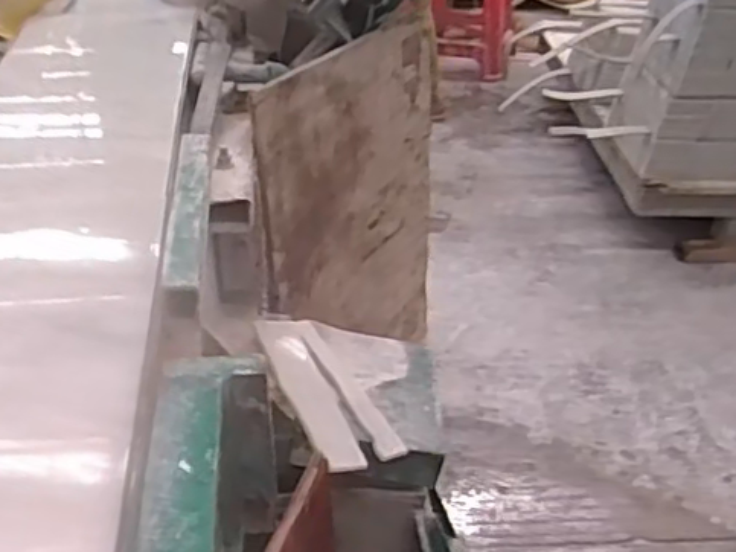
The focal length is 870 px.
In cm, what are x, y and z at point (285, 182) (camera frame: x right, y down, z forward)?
(-13.2, -15.0, 138.7)

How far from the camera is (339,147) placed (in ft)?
4.932

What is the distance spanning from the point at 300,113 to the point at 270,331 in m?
0.350

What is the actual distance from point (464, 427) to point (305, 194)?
623 mm

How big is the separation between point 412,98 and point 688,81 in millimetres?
742

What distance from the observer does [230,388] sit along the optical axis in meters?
0.836

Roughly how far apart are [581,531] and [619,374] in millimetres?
456

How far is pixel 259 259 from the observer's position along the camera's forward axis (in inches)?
54.64

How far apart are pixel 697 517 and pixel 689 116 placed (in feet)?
3.134

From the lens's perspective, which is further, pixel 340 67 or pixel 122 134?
pixel 340 67

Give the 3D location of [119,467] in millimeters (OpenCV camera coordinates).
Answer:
(-197, 152, 681)

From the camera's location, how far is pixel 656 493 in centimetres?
162.2

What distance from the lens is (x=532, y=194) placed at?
2598 mm

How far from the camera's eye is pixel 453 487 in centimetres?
166.3

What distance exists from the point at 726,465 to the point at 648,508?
0.210 meters

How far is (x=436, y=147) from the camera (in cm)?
282.4

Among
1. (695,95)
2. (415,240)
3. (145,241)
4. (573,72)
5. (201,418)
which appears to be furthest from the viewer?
(573,72)

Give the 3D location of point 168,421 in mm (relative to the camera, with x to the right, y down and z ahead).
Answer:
(-177, 129, 764)

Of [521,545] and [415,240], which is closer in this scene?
[521,545]

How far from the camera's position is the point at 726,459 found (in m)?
1.706

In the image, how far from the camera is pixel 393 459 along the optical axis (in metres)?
1.223

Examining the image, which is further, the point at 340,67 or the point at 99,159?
the point at 340,67

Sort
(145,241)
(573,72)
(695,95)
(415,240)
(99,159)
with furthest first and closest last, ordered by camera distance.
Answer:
(573,72) → (695,95) → (415,240) → (99,159) → (145,241)
